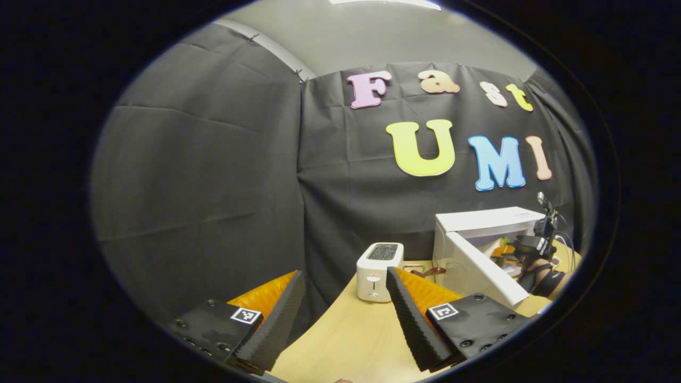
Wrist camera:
Need depth of pixel (362, 132) from the camera. -> 85.9 cm
Please tell me whether pixel (397, 136) or pixel (215, 271) is farther from the camera. -> pixel (397, 136)
Estimate the real-world distance between pixel (326, 208) and pixel (362, 132). -> 50.5 cm
From pixel (485, 224), how far is the toaster at (378, 271)? -> 37.6 cm
30 cm — is the toaster at (378, 271) closer than that to the camera? Write 1 for yes and 0 for no. -> 0
Depth-wise, which is further back, pixel (450, 166) or pixel (485, 224)? -> pixel (450, 166)
Depth estimate for pixel (326, 208), please. -> 89.3 cm
